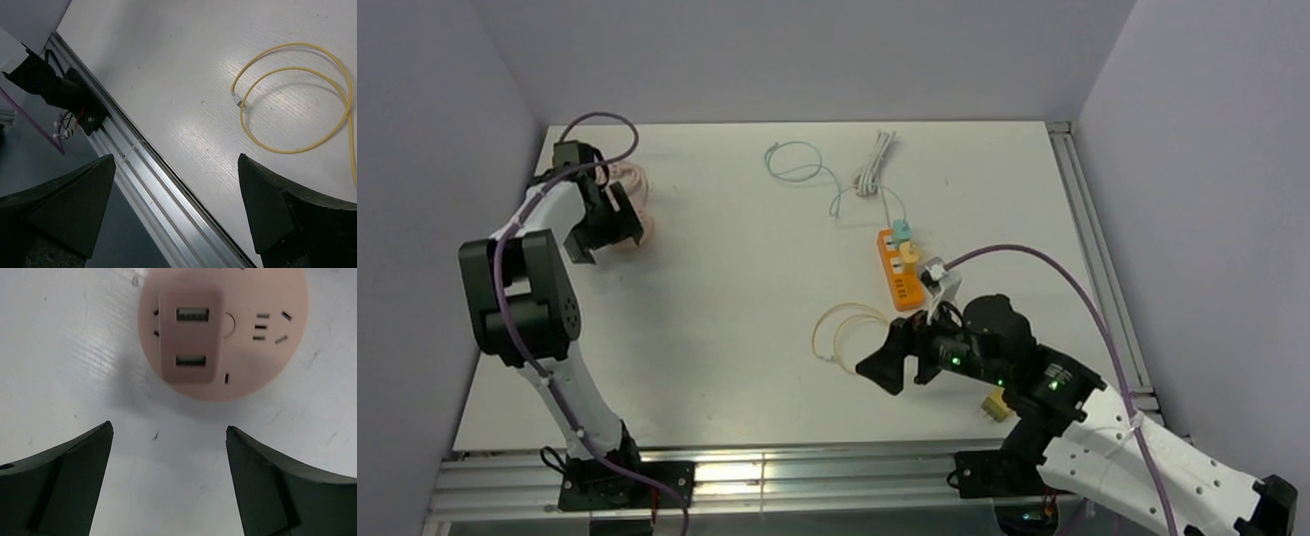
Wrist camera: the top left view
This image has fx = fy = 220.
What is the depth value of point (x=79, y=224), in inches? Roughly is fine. About 4in from the camera.
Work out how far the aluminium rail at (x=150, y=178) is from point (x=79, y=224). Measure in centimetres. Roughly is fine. Looks like 26cm.
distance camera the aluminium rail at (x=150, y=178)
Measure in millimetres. That's 361mm.
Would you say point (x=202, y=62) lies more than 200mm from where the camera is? yep
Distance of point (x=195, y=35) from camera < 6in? nope
